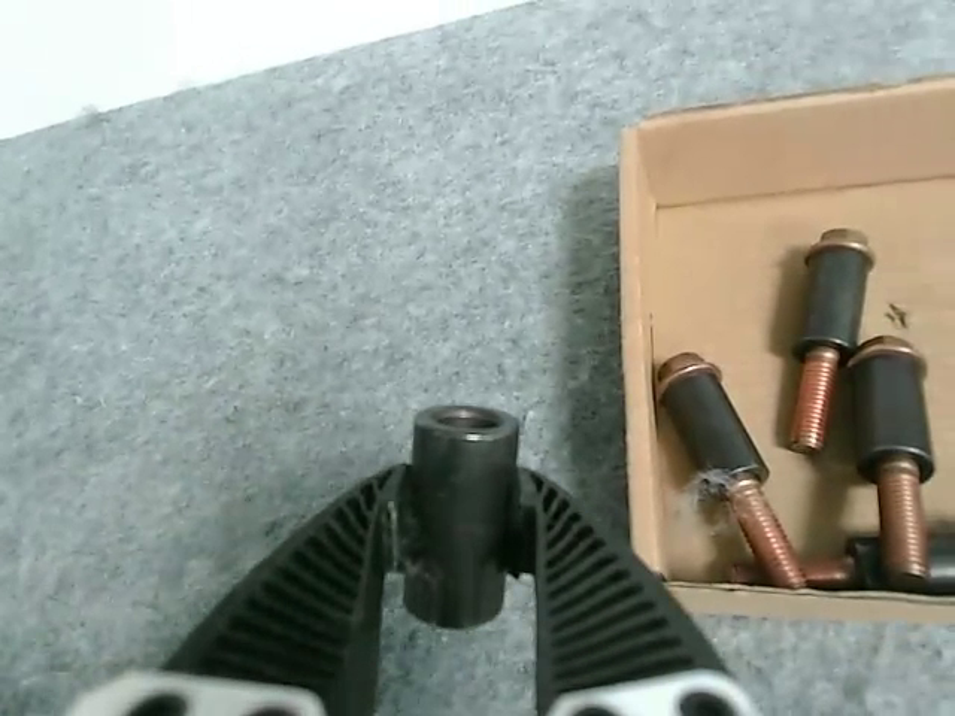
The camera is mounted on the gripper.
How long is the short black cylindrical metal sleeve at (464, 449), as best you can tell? Measured end to end, the short black cylindrical metal sleeve at (464, 449) is approximately 4.1 cm.
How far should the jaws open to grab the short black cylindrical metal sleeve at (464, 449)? The width across the short black cylindrical metal sleeve at (464, 449) works out to 2.3 cm.
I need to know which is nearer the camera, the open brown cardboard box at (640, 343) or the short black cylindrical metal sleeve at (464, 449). Comparing the open brown cardboard box at (640, 343) and the short black cylindrical metal sleeve at (464, 449), the smaller distance from the camera belongs to the short black cylindrical metal sleeve.
